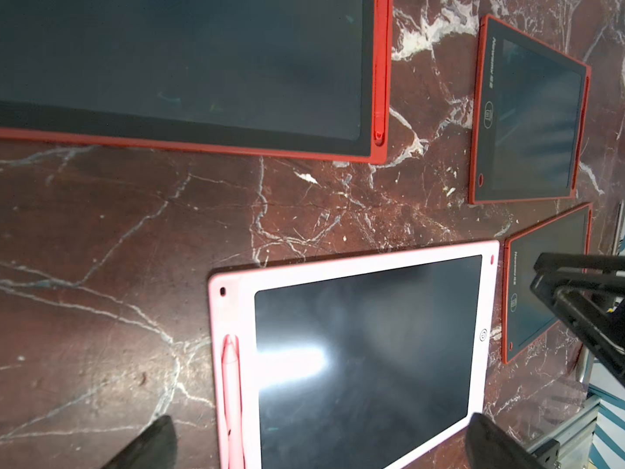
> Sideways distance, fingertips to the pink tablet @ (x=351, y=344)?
2.3 cm to the right
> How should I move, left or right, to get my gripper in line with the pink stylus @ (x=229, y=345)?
left
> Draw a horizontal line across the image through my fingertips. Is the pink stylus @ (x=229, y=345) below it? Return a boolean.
false
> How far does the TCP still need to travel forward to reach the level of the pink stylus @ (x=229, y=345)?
~6.5 cm
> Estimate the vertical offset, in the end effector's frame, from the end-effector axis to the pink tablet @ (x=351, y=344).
6.0 cm down
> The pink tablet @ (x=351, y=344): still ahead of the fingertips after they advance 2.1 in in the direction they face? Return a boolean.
true
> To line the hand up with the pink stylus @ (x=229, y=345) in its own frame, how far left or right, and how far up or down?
5.1 cm to the left, 2.6 cm down
